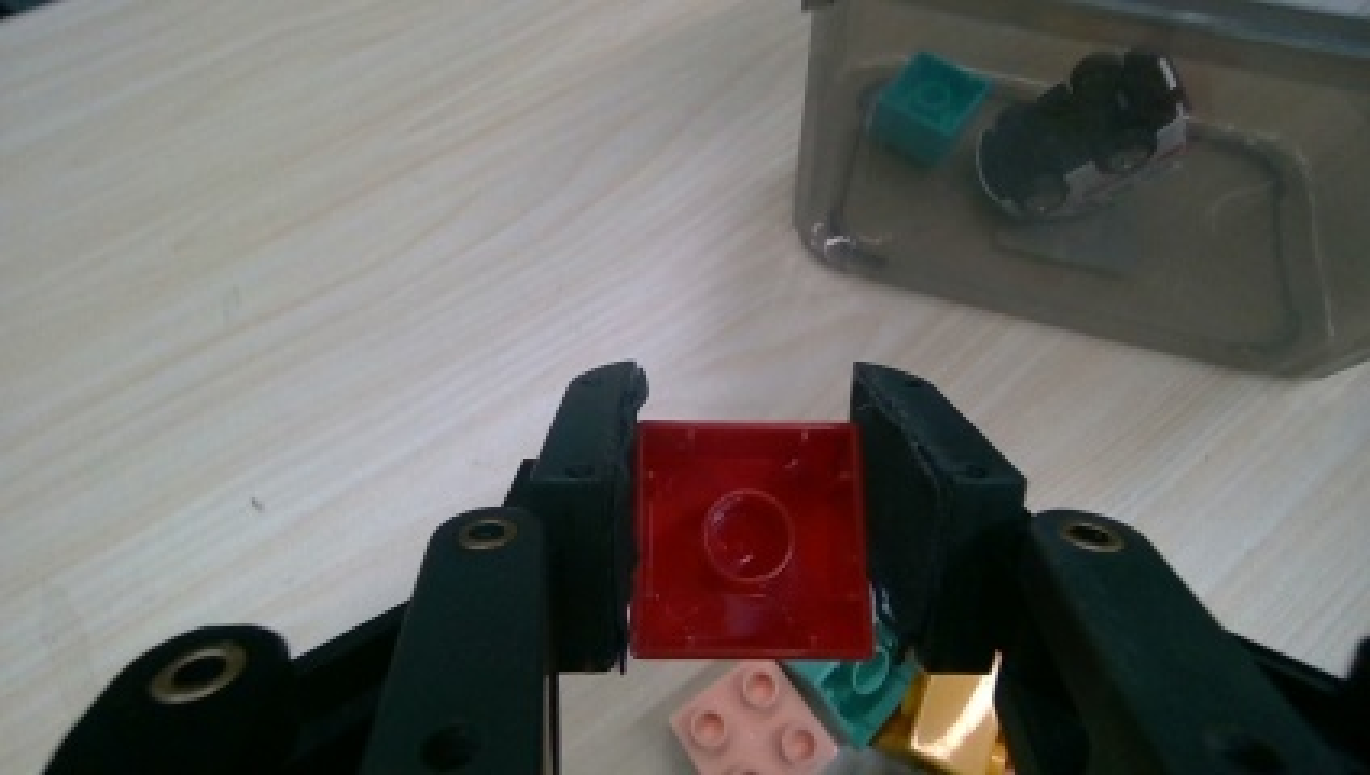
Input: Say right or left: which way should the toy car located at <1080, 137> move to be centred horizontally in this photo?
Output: left
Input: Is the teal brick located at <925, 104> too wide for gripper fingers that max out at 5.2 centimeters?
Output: no
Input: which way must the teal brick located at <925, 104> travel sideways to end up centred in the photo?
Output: left
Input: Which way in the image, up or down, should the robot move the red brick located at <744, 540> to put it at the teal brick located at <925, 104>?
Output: up
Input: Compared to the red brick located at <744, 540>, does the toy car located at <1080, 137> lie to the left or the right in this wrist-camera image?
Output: right
